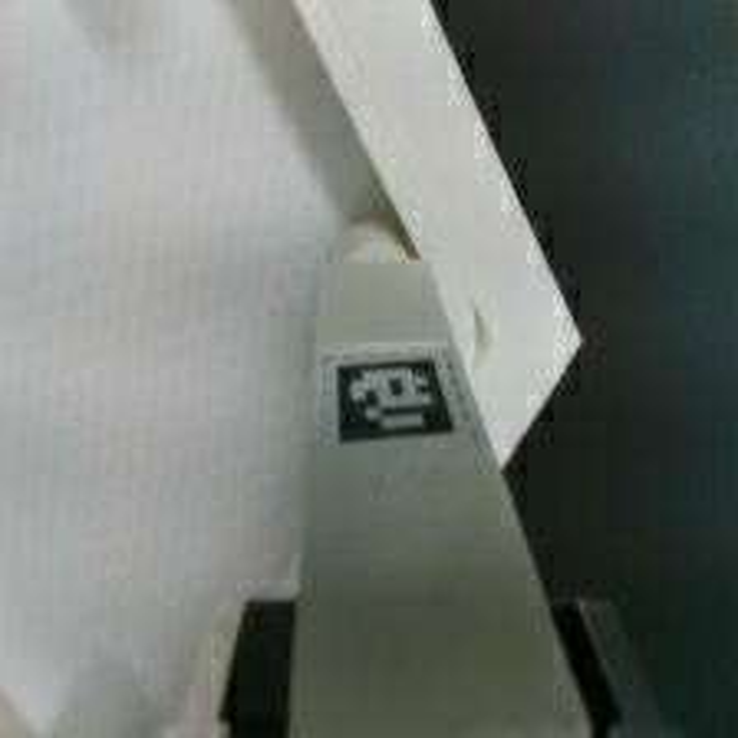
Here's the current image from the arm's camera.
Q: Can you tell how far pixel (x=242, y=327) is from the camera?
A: Around 18.1 centimetres
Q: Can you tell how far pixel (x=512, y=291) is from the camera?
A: Around 15.9 centimetres
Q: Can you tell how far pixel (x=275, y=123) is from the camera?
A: Around 17.0 centimetres
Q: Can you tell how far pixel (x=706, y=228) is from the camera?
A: Around 19.1 centimetres
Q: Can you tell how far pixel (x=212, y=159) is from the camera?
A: Around 17.0 centimetres
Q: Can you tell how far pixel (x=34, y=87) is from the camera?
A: Around 16.0 centimetres
